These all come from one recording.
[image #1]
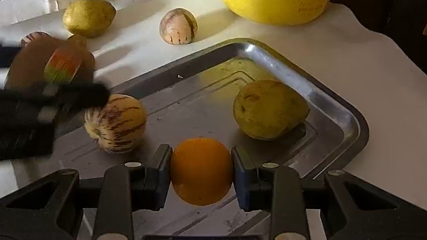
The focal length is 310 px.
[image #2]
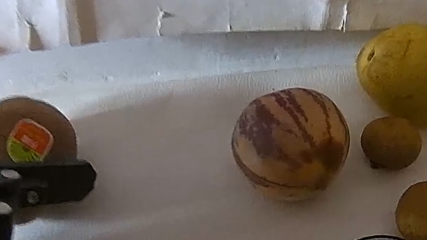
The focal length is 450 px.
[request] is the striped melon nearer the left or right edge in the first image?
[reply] left
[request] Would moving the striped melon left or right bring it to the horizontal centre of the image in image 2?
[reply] left
